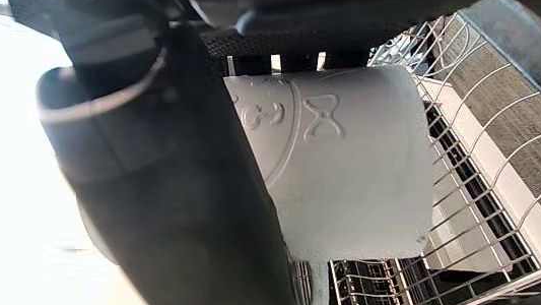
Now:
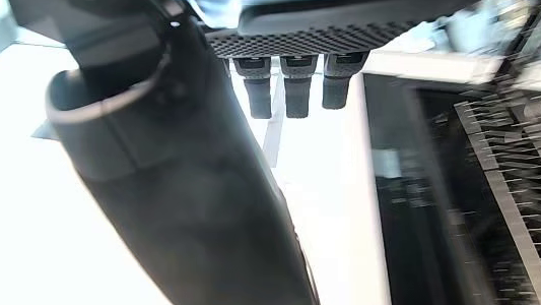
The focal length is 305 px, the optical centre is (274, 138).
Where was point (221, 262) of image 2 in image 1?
moved
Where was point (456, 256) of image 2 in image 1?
hidden
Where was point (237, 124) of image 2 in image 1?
moved
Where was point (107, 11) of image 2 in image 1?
on the gripper
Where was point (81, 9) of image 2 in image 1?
on the gripper
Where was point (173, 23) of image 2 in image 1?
on the gripper
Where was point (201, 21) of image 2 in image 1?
on the gripper
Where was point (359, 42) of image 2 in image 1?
on the gripper
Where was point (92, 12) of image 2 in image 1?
on the gripper
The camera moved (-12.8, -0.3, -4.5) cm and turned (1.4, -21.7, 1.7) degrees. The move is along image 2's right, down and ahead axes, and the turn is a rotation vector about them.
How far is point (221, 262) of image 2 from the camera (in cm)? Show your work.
Same point in image 1: it moved, so can't triangulate
Estimated depth ≈ 6.5 cm
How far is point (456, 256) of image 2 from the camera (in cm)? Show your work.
Same point in image 1: hidden, so can't triangulate
Estimated depth ≈ 40.1 cm
